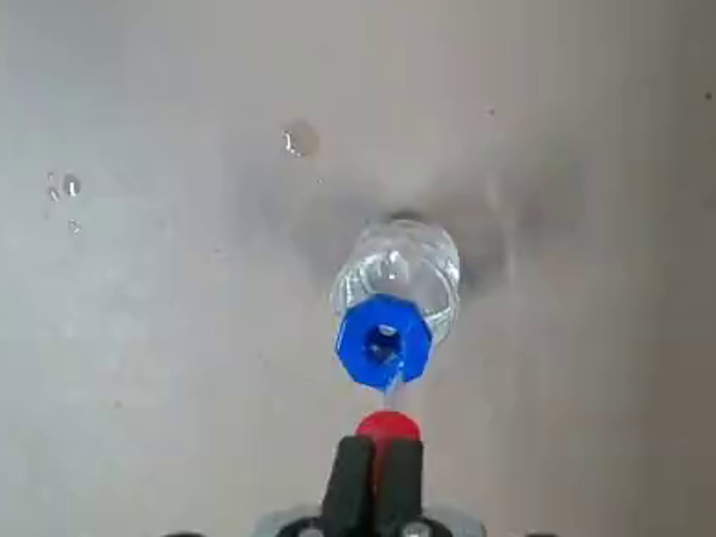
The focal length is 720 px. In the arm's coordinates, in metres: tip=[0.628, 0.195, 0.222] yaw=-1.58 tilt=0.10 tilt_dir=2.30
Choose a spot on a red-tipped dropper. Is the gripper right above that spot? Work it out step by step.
Red-tipped dropper: at (386, 429)
Where the gripper would land: (424, 308)
Error right in the picture ≈ 0.001 m
Error up in the picture ≈ 0.009 m, after correcting for the viewing angle (in raw pixels, the point is below the landing spot)
Picture right, in the arm's axes = (cos(yaw), sin(yaw)) = (cos(-1.58), sin(-1.58)) = (-0.009, -1.000)
Picture up, in the arm's axes = (-sin(yaw), cos(yaw)) = (1.000, -0.009)
Move = error right × picture right + error up × picture up = 0.001 × (-0.009, -1.000) + 0.009 × (1.000, -0.009) = (0.009, -0.001) m
New position = tip + move = (0.628, 0.195) + (0.009, -0.001) = (0.637, 0.194) m
Length of the move = √(0.009² + (-0.001)²) = 0.009 m
Lined up (within 0.02 m)? 0.009 < 0.02, so yes
